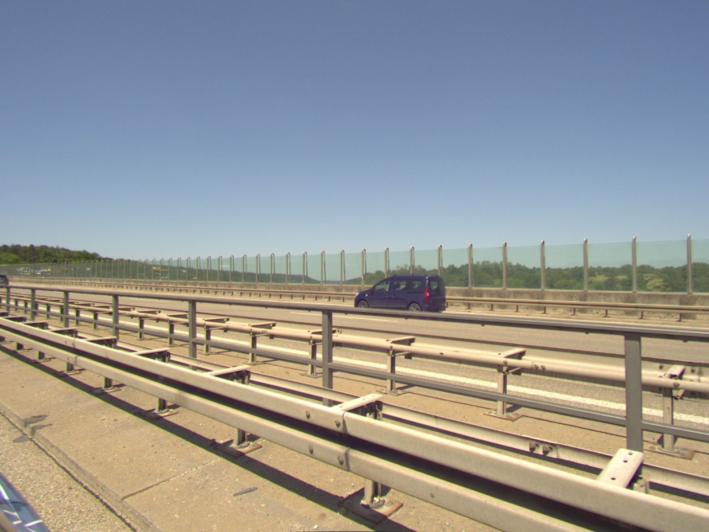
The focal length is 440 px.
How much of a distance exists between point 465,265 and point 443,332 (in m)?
13.2

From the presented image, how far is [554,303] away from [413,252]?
946cm

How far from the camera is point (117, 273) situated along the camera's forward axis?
57.9 m

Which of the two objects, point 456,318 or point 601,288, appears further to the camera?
point 601,288

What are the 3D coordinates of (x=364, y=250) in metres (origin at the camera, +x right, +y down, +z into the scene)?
(0.64, -1.04, 30.72)

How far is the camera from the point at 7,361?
6.88 meters

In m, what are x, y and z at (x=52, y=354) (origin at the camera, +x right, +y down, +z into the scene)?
(-5.12, 1.45, 7.42)

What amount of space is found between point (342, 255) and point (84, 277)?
52.0 m

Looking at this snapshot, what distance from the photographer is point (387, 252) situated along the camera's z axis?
96.6ft

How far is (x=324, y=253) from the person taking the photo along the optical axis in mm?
33363

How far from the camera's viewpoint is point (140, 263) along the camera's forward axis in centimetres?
5432

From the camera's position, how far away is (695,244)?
18826 millimetres

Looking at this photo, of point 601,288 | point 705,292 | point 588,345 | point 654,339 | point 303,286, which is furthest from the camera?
point 303,286

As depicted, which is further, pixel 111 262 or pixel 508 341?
pixel 111 262

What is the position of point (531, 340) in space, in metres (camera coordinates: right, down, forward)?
(4.56, 1.87, 11.45)

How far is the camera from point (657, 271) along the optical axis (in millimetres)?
19643

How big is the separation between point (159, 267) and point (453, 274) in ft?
138

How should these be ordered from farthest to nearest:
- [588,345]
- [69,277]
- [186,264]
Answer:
[69,277] > [186,264] > [588,345]

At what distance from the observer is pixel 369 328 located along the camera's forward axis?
14142 millimetres

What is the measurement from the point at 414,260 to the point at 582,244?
9779 mm

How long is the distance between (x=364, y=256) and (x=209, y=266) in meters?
19.7

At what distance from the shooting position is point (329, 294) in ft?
101

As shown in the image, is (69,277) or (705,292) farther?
(69,277)
